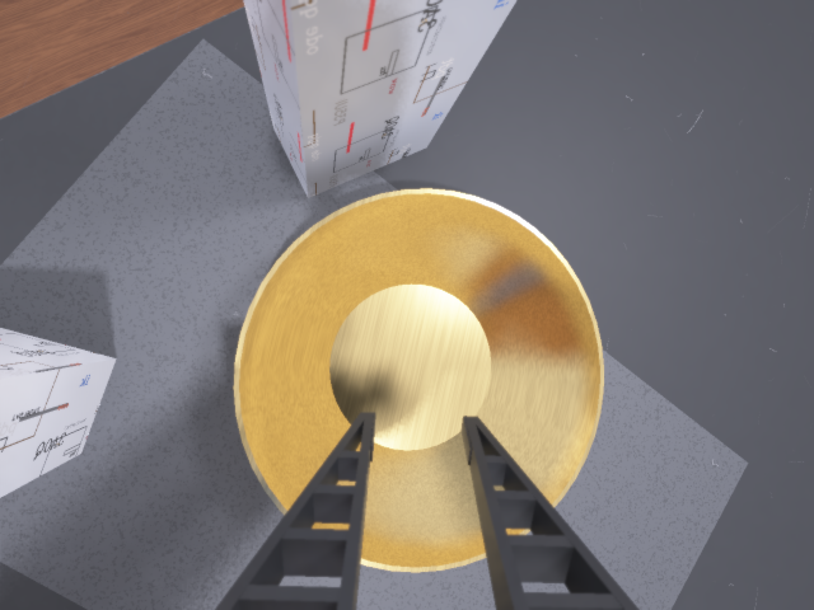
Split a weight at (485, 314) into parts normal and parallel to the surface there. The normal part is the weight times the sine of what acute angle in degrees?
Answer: 47
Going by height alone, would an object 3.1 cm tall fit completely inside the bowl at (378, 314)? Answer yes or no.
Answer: yes
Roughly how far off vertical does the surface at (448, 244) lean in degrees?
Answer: 42
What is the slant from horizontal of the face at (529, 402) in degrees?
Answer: 47
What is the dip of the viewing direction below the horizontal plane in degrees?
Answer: 78
